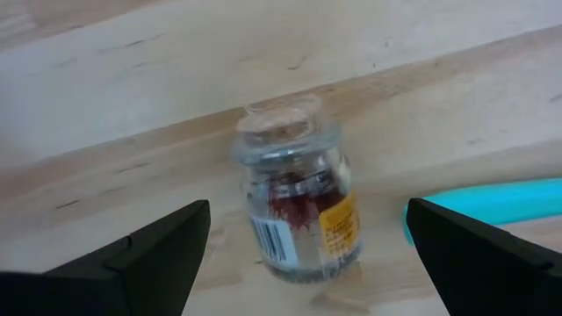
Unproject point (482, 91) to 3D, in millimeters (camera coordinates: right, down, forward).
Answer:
(79, -28, 112)

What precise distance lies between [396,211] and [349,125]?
0.160ft

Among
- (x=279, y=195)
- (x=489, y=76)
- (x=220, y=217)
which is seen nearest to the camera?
(x=279, y=195)

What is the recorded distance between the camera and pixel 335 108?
0.380ft

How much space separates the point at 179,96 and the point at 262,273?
0.097 meters

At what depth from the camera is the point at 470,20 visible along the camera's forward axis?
10.3 centimetres

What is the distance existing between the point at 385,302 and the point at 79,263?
0.149m

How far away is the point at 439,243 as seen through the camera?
0.287 ft

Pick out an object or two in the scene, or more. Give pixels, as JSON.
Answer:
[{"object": "small glass jar", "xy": [298, 206]}]

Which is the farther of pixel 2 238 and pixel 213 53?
pixel 2 238

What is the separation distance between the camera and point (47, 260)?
0.152 m

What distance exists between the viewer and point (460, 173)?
0.126 metres

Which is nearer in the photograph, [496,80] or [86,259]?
[86,259]

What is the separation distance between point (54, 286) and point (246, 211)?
94 millimetres

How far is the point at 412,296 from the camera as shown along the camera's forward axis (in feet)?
0.504

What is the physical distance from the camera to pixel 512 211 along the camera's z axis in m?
0.119

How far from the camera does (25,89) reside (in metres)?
0.116

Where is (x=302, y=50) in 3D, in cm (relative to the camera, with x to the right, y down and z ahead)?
(0.7, -4.2, 10.8)
